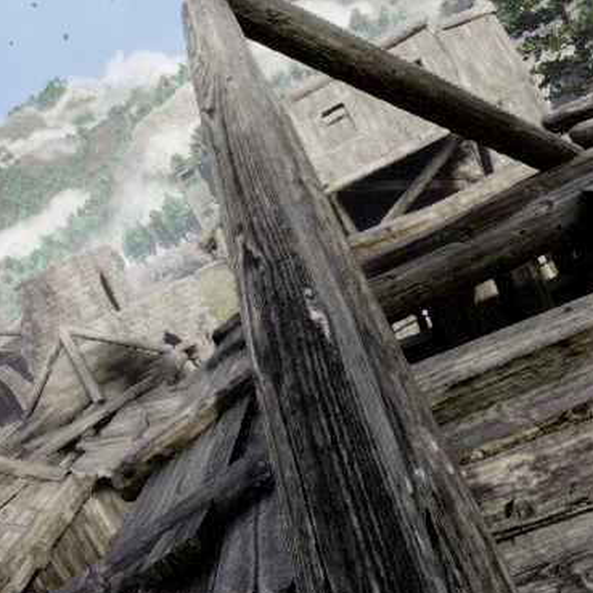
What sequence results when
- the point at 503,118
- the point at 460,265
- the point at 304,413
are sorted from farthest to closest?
the point at 503,118 → the point at 460,265 → the point at 304,413

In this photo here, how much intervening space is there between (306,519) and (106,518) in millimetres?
15440

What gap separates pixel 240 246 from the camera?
1841 millimetres

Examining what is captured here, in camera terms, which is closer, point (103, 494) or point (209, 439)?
point (209, 439)

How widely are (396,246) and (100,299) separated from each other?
94.2 feet

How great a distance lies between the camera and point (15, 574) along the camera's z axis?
11.4m

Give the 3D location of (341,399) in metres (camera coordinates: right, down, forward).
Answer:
(0.10, 0.24, 1.27)

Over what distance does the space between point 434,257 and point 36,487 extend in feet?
43.7

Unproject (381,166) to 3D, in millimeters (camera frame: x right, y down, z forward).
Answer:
(2380, -3756, 14623)

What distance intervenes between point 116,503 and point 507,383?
1523 cm

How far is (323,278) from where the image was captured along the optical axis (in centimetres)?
157

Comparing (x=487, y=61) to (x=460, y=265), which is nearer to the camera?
(x=460, y=265)

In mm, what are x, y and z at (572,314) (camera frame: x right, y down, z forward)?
(1356, 72, 2695)

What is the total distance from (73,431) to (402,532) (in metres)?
18.4

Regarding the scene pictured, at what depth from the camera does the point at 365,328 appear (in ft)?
4.76

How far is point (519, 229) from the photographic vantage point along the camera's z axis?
4.68m

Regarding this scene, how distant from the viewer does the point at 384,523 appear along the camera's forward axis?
1.07 meters

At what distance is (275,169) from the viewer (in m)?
2.03

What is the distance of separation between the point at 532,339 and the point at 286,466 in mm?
1789

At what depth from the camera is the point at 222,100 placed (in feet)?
8.60

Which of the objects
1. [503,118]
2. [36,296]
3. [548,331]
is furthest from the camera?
[36,296]

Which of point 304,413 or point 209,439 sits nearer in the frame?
point 304,413

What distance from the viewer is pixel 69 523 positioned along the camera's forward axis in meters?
13.3
